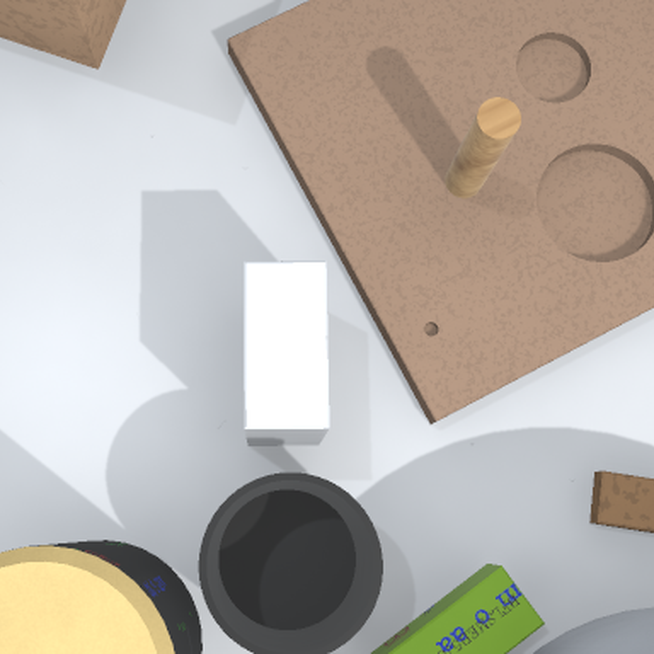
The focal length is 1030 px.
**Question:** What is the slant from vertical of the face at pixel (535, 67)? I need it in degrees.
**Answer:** Approx. 90 deg

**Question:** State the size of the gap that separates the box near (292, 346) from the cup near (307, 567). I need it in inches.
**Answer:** Approx. 0.5 inches

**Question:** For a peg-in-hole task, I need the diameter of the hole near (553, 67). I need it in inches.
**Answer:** Approx. 1.2 inches

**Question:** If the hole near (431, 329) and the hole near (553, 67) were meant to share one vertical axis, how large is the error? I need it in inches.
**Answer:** Approx. 4.6 inches

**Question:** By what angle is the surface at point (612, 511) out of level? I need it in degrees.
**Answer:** Approx. 0 deg

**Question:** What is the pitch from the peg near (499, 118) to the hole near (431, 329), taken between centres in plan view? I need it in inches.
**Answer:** Approx. 2.4 inches

